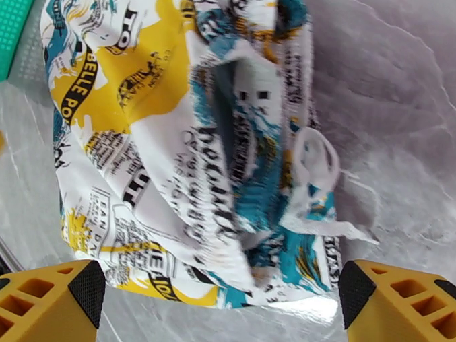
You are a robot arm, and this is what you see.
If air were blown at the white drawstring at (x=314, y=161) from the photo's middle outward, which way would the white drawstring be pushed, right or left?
Right.
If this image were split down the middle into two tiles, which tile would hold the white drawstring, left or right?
Right.
